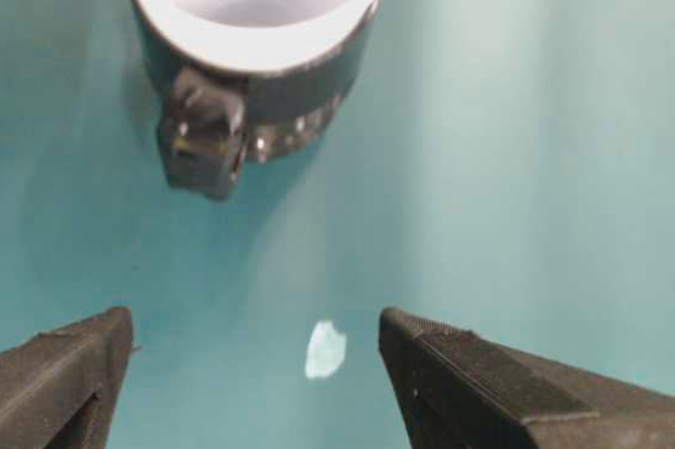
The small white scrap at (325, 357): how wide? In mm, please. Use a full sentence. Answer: Measured across, the small white scrap at (325, 357) comes to 12 millimeters.
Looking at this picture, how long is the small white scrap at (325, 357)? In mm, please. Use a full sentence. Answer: At its longest, the small white scrap at (325, 357) measures roughly 19 millimeters.
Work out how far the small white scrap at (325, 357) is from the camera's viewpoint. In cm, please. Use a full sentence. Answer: In this image, the depth of the small white scrap at (325, 357) is roughly 25.1 centimeters.
